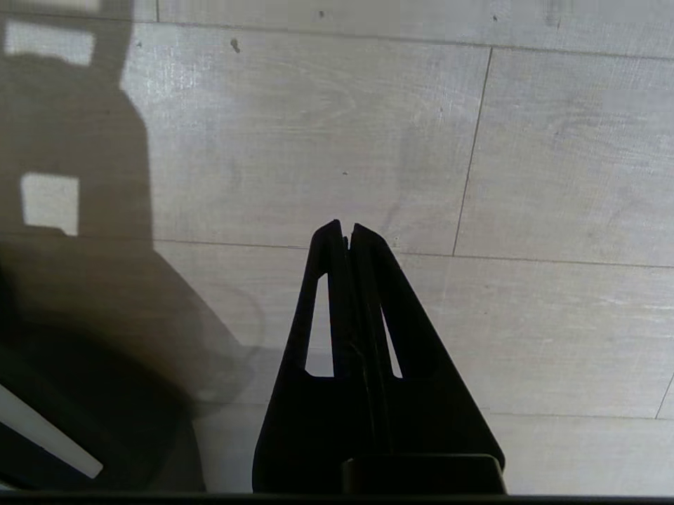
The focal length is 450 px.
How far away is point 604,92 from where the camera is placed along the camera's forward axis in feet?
1.39

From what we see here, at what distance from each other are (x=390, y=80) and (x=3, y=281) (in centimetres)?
43.0

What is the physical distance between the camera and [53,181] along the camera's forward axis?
0.41 m

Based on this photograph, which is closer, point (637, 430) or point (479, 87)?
point (479, 87)

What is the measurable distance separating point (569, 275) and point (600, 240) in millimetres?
47

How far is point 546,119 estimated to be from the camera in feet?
1.41

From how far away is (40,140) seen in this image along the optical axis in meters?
0.40

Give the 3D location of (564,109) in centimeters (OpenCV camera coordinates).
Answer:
(20.8, -13.2, 42.7)

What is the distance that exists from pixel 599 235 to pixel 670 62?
6.51 inches

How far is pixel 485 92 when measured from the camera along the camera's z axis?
417 mm

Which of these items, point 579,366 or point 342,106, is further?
point 579,366

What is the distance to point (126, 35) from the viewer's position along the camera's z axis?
0.38 meters

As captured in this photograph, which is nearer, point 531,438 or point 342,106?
point 342,106

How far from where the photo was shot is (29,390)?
28.2 cm

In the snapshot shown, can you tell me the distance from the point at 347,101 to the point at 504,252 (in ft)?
0.73

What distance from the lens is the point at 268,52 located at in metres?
0.39

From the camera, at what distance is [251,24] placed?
381 mm

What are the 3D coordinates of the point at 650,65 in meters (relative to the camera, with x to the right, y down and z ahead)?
(0.278, -0.167, 0.418)

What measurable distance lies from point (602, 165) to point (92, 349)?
558 millimetres

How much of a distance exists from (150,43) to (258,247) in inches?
8.15

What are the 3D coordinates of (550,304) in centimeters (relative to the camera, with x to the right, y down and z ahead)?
(22.9, 5.6, 50.2)
